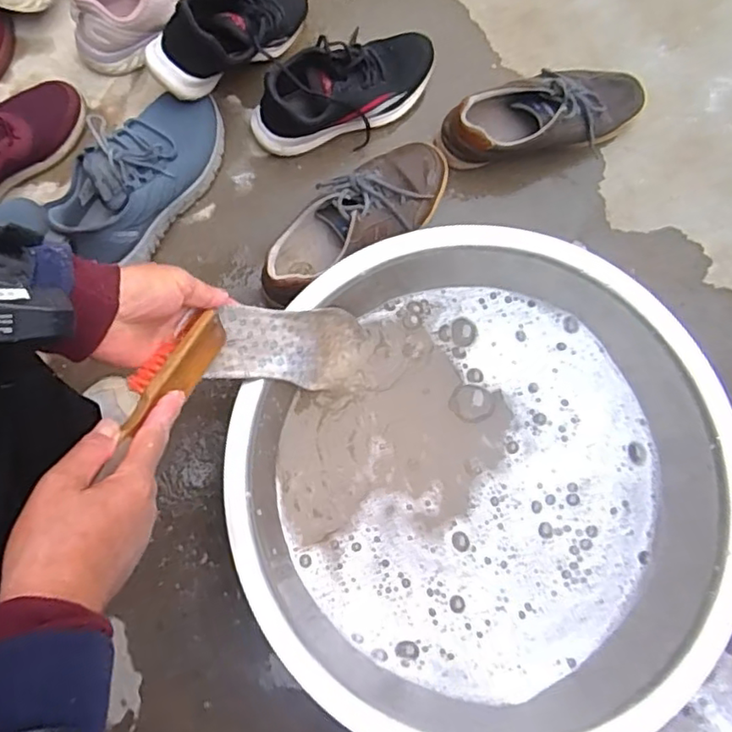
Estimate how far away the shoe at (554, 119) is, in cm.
75.1
